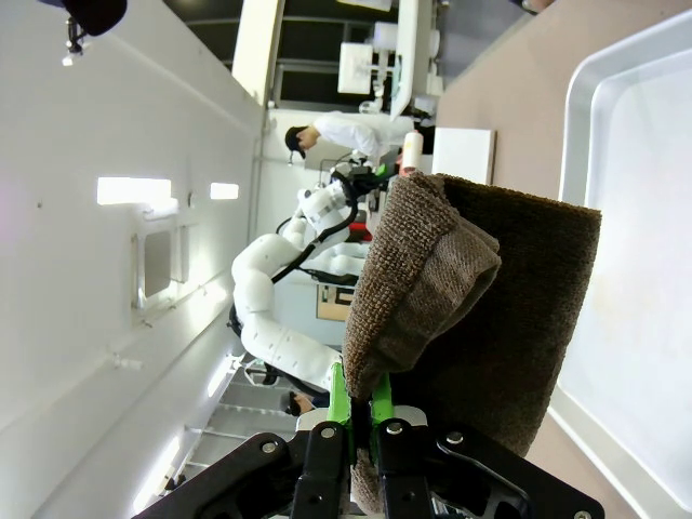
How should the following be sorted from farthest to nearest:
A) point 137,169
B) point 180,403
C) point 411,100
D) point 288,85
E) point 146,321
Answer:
point 288,85
point 180,403
point 146,321
point 137,169
point 411,100

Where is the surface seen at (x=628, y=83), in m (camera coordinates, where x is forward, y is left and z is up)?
(0.269, -0.261, 0.169)

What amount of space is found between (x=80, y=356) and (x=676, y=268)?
104.54 inches

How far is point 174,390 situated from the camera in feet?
11.184

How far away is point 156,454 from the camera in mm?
2915

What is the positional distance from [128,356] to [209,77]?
9.503ft

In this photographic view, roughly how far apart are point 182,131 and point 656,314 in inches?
148.76

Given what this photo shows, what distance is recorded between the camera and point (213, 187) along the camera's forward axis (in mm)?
4270

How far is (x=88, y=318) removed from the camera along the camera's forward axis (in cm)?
212.2

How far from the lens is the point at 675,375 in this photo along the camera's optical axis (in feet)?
0.686

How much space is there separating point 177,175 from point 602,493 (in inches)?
145.47

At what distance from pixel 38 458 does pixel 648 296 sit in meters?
2.448

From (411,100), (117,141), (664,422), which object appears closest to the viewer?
(664,422)

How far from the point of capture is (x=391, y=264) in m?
0.109

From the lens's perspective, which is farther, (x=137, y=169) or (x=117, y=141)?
(x=137, y=169)

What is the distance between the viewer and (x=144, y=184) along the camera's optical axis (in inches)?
108.49

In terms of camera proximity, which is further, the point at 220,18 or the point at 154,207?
the point at 220,18

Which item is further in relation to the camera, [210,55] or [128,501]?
[210,55]

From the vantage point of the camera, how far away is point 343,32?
574.3cm

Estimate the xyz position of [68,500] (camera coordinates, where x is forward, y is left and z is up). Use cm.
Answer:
(163.5, 166.1, -139.3)

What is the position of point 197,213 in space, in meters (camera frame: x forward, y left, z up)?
(3.847, 1.526, 0.553)

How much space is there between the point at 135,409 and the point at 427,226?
324.5 centimetres

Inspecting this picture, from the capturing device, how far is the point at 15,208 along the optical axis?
1431 millimetres
